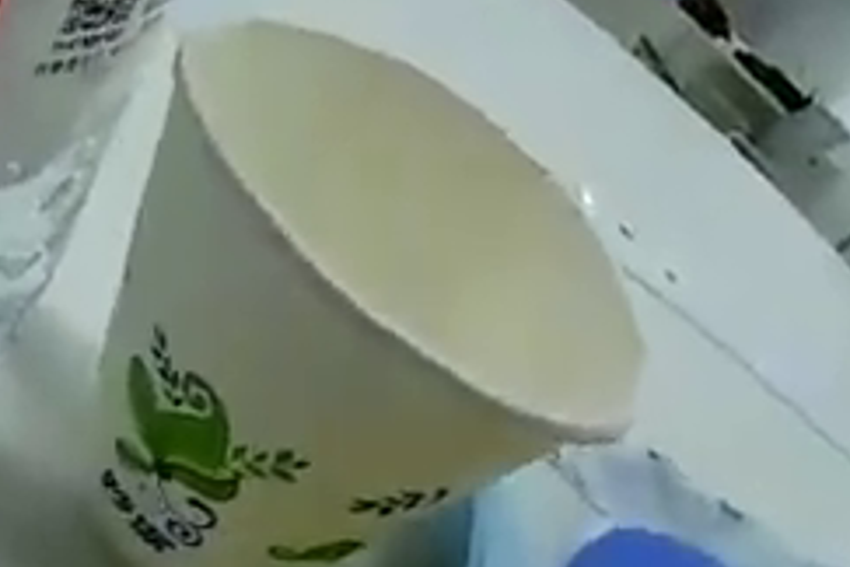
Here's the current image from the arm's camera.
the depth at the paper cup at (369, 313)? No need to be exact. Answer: Approximately 3 in
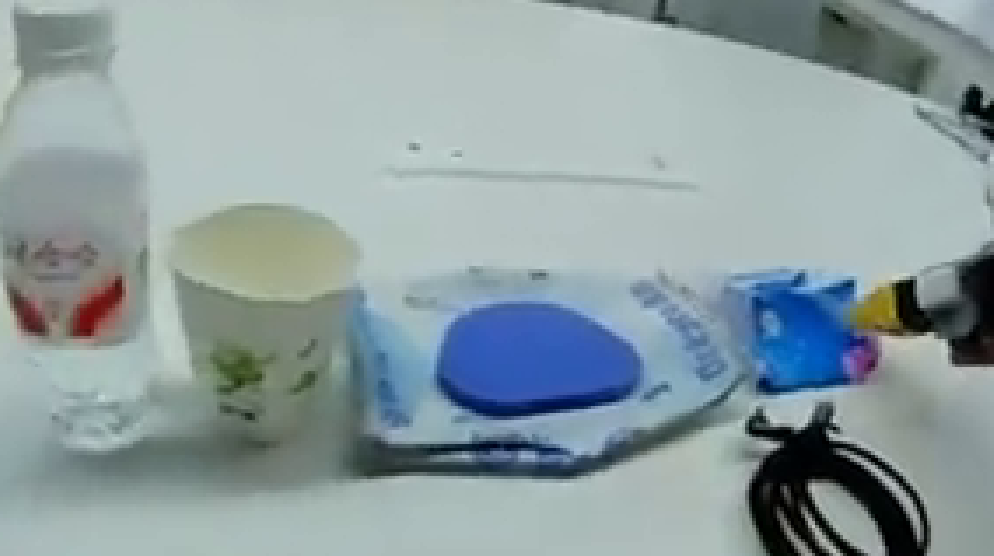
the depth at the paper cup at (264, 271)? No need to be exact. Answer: Approximately 11 in
